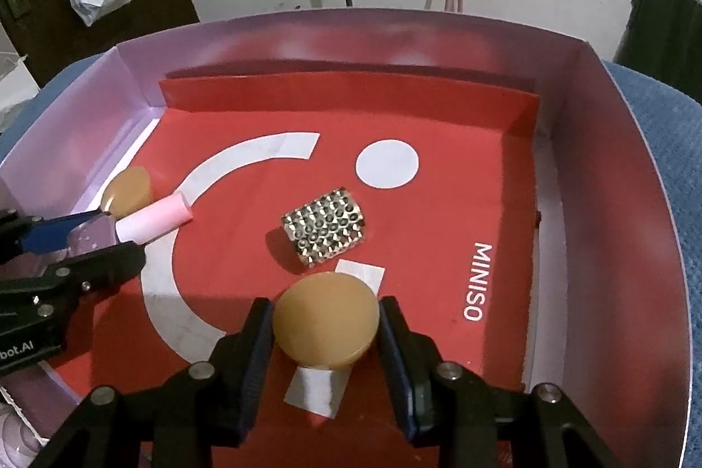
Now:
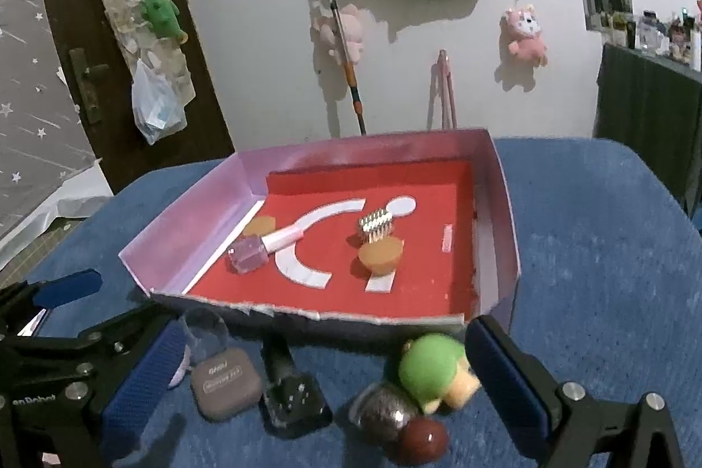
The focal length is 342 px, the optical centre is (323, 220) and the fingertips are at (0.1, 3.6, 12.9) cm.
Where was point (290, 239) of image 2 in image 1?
[168, 222]
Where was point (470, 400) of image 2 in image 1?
out of view
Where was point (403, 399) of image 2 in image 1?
out of view
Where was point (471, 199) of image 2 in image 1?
[532, 177]
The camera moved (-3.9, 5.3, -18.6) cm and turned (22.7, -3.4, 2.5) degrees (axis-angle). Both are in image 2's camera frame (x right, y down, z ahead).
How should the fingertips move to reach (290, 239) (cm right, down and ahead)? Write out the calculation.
In image 1: (168, 222)
Lens distortion: small
Without the rotation = (168, 222) rotated by (-22.7, 3.4, -2.5) degrees = (183, 371)
Disparity in y = 371 − 239 = 132 px
Pixels from centre = 371 − 220 = 151 px
Depth = (focal length × move down − pixels from centre × move ahead) / disparity = (342 × 5.3 − 151 × (-18.6)) / 132 = (1812.6 − (-2808.6)) / 132 = 4621.2 / 132 = 35.0 cm
Right of the camera = (x − centre x) × depth / focal length = (290 − 323) × 35.0 / 342 = -3.4 cm
Down from the camera = (y − centre y) × depth / focal length = (239 − 220) × 35.0 / 342 = 1.9 cm
Offset = (right, down, depth) − fingertips = (-3.4, 1.9, 35.0) − (0.1, 3.6, 12.9) = (-3.5, -1.7, 22.1) cm
If I closed now, would that point be between the fingertips? no
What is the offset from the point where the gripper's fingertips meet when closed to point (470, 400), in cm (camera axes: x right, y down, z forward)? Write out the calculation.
In image 1: out of view, so can't triangulate
Estimated depth ≈ 16.8 cm
Right of the camera ≈ 8.7 cm
Down from the camera ≈ 10.6 cm
Offset = (right, down, depth) − fingertips = (8.7, 10.6, 16.8) − (0.1, 3.6, 12.9) = (8.6, 7.0, 3.9) cm
If I closed now, would that point be between the fingertips? no
